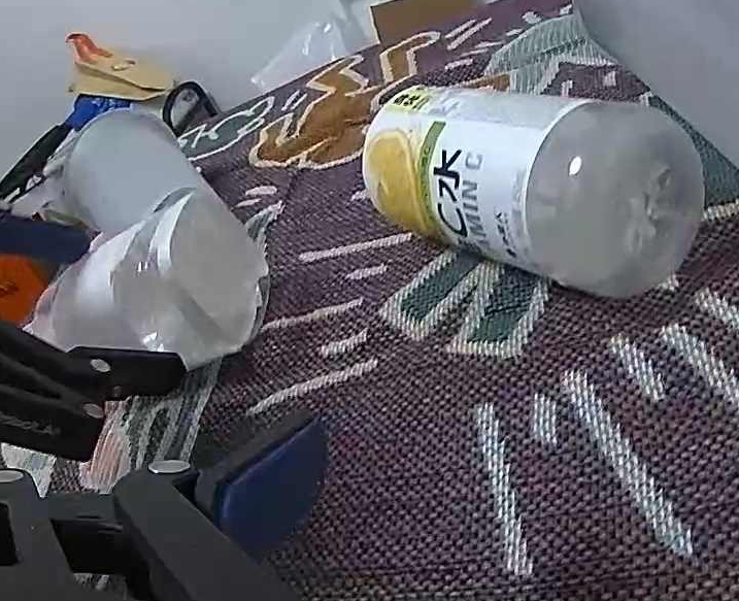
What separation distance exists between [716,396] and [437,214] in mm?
119

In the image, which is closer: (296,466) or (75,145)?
(296,466)

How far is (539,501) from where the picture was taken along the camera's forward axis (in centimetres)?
20.5

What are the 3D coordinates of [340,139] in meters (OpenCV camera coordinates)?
(-0.019, -0.096, 0.456)

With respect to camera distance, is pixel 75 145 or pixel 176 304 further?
pixel 75 145

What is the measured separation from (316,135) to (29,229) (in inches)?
8.28

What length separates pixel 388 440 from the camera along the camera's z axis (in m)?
0.253

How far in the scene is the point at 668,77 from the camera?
0.265 meters

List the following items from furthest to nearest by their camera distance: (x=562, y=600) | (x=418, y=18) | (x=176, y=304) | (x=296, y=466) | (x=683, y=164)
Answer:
(x=418, y=18)
(x=176, y=304)
(x=683, y=164)
(x=562, y=600)
(x=296, y=466)

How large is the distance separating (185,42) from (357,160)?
166.6cm

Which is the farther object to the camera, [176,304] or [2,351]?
[176,304]

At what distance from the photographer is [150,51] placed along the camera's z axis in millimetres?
1941

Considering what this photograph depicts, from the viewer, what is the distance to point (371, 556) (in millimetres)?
221

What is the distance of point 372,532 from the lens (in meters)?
0.227

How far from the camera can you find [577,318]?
24.8 centimetres

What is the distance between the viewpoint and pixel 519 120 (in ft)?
0.777

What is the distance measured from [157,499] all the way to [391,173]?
21.4cm

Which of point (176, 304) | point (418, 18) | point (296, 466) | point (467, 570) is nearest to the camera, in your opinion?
point (296, 466)

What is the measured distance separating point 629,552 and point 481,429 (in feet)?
0.229

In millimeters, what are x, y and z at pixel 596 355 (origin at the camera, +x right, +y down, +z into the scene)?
(70, 17, 232)

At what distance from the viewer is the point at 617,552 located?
0.179 m

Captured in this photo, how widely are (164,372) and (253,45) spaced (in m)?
1.740

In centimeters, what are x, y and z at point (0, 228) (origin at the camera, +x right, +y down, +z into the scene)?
(-16.4, -2.8, 31.1)
